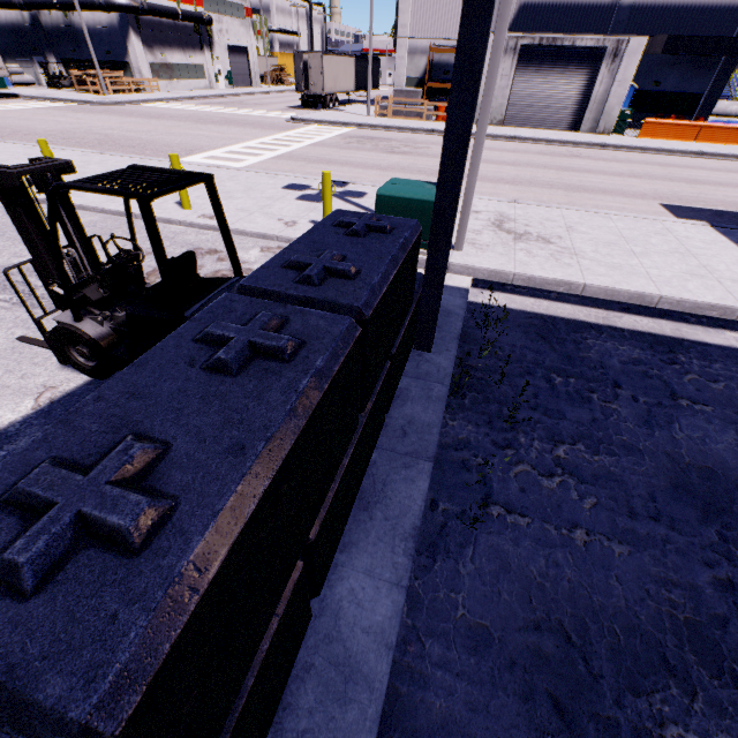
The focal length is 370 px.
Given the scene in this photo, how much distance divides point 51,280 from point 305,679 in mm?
4613

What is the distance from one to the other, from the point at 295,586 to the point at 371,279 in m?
1.99

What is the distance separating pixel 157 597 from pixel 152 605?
0.07ft

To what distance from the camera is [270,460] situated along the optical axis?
1.45m

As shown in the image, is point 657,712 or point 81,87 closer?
point 657,712

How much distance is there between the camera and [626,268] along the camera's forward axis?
7363 millimetres

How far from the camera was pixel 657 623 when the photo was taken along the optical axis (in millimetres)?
3314

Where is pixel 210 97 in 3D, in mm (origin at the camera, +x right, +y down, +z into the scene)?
(-16570, -28380, 38562)

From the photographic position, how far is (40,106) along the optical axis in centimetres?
2698

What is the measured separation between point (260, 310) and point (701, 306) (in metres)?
7.72

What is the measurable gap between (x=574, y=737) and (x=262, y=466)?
11.1 feet

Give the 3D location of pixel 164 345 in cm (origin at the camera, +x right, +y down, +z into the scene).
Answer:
(-107, -12, 193)

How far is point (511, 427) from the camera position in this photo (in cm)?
491

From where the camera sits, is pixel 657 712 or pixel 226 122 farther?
pixel 226 122

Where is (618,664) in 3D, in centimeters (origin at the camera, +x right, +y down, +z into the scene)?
(209, 248, 309)

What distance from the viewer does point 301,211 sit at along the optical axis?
936cm

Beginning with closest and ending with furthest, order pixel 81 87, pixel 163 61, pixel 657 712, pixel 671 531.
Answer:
pixel 657 712 → pixel 671 531 → pixel 81 87 → pixel 163 61

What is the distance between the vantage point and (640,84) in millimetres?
28406

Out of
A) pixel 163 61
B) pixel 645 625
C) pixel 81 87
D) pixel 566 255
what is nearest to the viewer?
pixel 645 625

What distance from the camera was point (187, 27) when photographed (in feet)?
136

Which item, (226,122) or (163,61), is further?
(163,61)

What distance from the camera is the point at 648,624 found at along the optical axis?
3307 mm

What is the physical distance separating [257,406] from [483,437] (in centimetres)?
380
